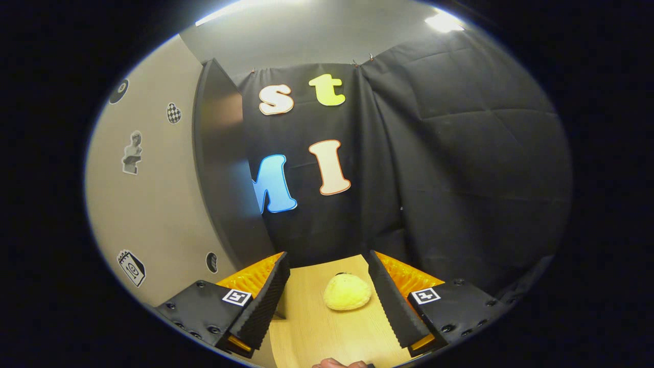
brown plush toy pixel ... No brown plush toy visible
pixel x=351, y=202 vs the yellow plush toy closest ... The yellow plush toy
